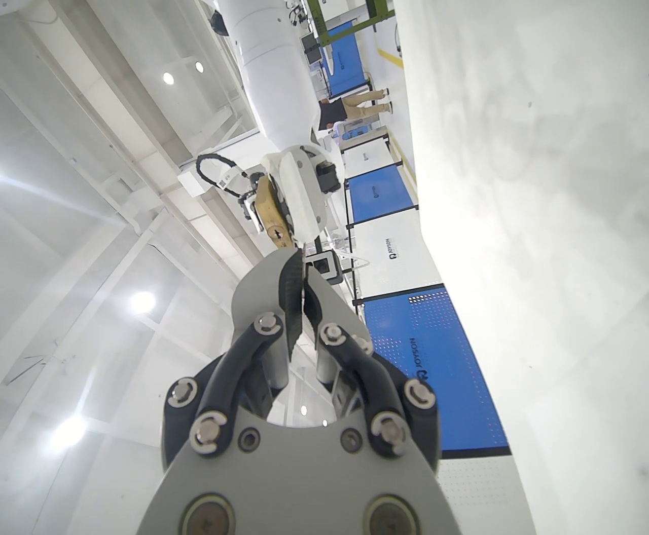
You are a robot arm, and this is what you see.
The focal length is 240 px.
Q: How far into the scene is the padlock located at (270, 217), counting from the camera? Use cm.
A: 14.2 cm
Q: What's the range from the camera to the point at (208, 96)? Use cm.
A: 439.9 cm
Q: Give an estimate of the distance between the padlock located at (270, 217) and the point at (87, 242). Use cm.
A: 344.8 cm
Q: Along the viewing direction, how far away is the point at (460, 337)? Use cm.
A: 204.5 cm
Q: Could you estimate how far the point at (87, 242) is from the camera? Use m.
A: 2.583 m
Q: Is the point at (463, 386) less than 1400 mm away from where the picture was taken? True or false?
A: false
